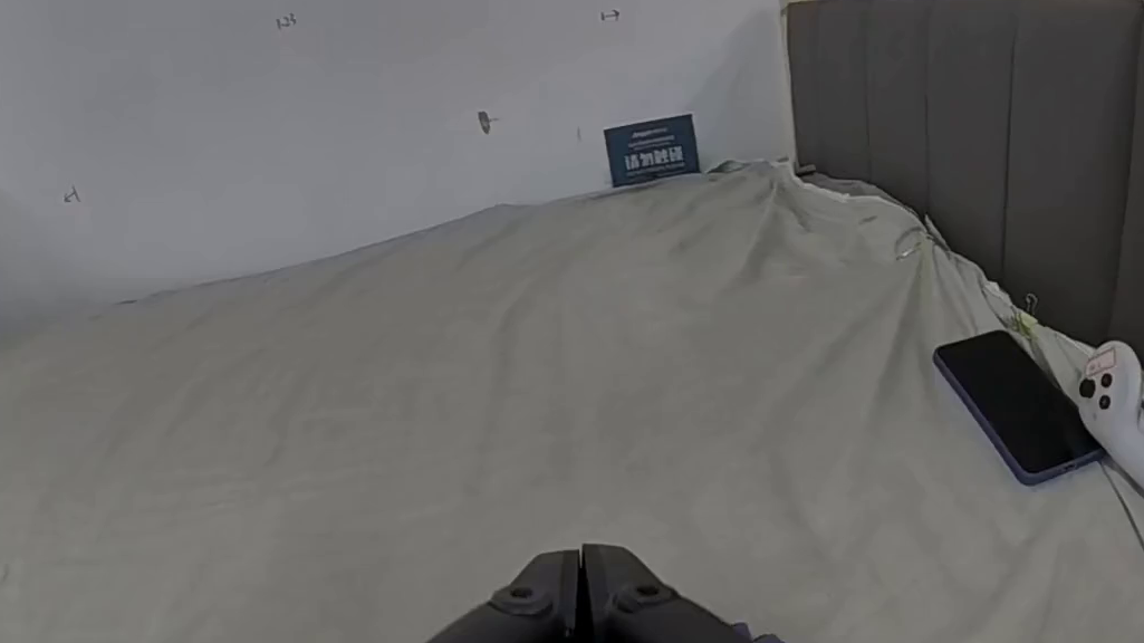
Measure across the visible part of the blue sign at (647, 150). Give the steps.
Real size ≈ 17.5 cm
Opposite edges: (608, 157), (695, 143)
Apparent size = √((695 - 608)² + (157 - 143)²) = 88 px
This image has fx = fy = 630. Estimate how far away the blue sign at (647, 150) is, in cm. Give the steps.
Distance from the camera = focal length × real size / apparent size = 630 × 17.5 / 88 = 125.3 cm
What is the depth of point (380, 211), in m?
1.21
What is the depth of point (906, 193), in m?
0.74
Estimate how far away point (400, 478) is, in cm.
49.8
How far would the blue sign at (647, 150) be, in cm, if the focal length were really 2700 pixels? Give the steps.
Distance from the camera = focal length × real size / apparent size = 2700 × 17.5 / 88 = 536.9 cm
